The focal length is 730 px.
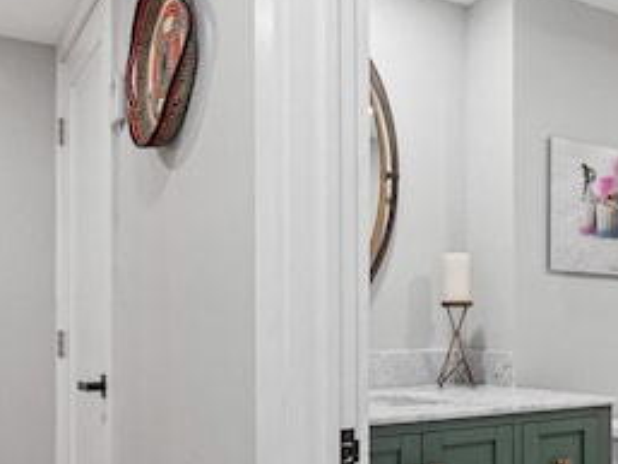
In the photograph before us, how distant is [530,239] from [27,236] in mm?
1855

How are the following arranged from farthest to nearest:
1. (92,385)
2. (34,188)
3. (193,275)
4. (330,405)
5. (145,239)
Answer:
1. (34,188)
2. (92,385)
3. (145,239)
4. (193,275)
5. (330,405)

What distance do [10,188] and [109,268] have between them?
3.09ft

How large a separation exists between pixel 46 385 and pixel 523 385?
5.85 feet

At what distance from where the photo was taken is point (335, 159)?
45.7 inches

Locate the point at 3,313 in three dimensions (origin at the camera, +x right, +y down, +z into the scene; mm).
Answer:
(-1143, 320, 2763)

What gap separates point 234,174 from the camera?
4.31 feet

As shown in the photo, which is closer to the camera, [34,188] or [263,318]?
[263,318]

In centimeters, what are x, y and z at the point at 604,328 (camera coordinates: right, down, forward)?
(103, 34, 247)

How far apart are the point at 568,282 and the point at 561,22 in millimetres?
874

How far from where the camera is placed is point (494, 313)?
2341 millimetres

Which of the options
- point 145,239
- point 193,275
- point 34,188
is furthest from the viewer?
point 34,188

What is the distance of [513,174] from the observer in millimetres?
2347

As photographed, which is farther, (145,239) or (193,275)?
(145,239)

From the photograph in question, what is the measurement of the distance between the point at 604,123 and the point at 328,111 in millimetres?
1757

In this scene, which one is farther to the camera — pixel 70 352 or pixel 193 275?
pixel 70 352

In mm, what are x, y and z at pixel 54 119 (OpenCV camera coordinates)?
(-973, -414, 2933)

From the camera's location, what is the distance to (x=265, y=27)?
120 centimetres

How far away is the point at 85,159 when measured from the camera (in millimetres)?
2646

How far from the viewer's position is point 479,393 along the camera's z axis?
79.1 inches

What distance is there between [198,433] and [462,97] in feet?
5.27

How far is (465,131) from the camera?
254 cm

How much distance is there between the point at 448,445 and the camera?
1.55 m
